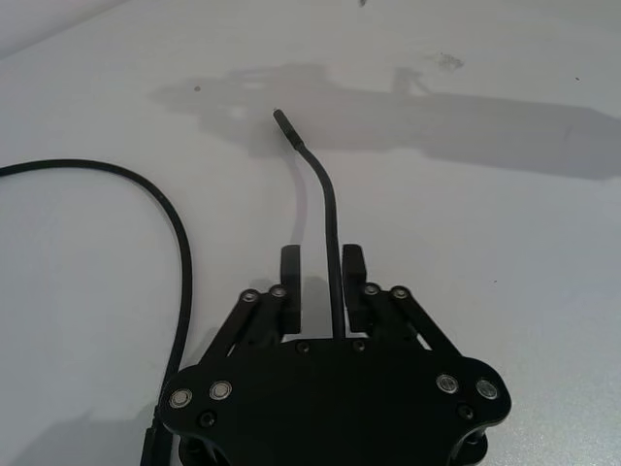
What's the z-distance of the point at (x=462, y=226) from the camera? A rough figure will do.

Somewhere near 202mm.

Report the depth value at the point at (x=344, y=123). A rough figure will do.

The depth is 251mm.

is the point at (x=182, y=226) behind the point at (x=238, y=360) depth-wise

yes

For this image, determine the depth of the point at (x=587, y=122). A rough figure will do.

It's roughly 230mm from the lens.

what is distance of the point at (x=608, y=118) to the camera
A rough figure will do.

About 230mm from the camera.

